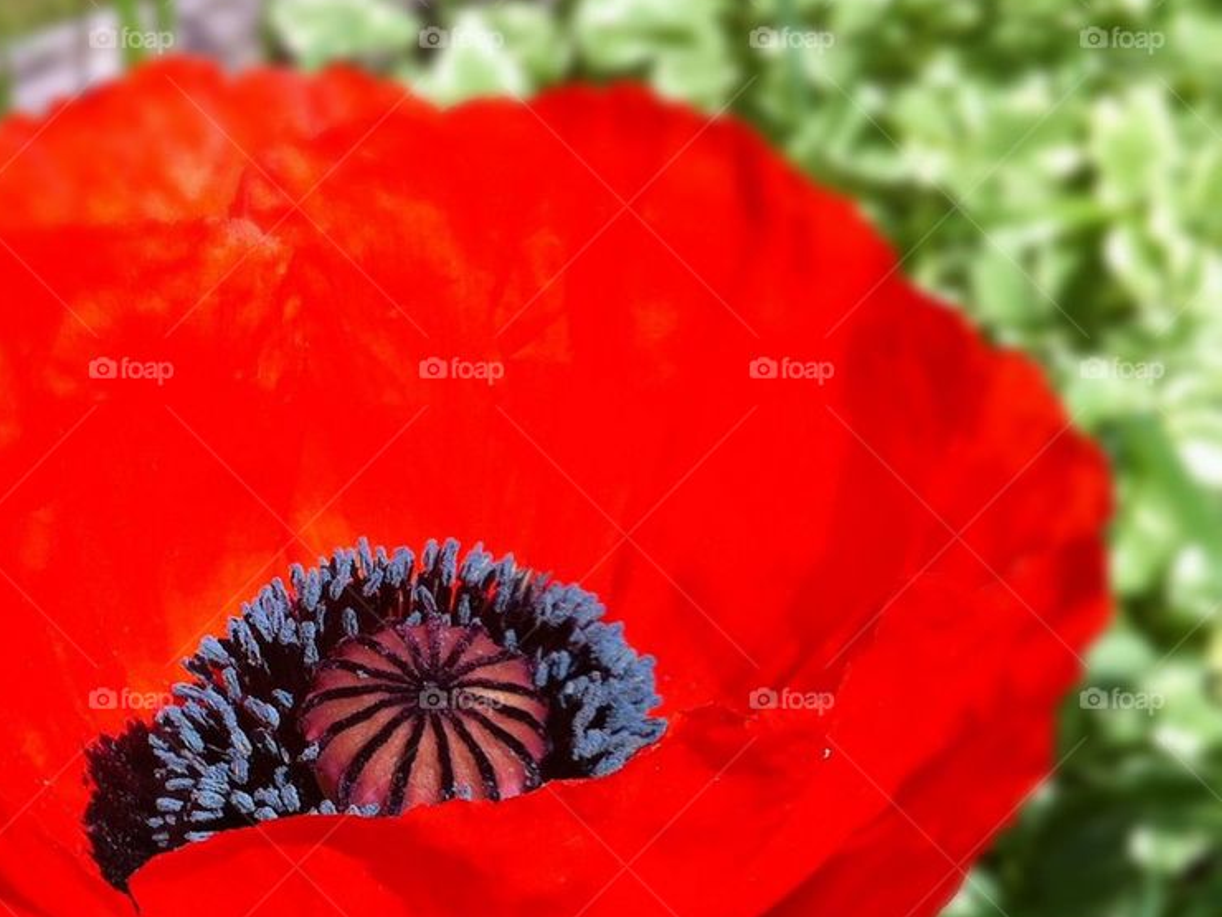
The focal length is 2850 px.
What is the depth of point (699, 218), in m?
0.235
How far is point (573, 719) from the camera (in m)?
0.248
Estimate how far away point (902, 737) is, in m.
0.197
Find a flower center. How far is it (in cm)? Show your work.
Pixel: (375, 699)
Edge pixels: (88, 774), (623, 640)
Size in pixels = √((623 - 88)² + (774 - 640)²) = 552 px
Real size ≈ 4.7 cm
Distance from the camera = focal length × real size / size in pixels = 2850 × 4.7 / 552 = 24.3 cm
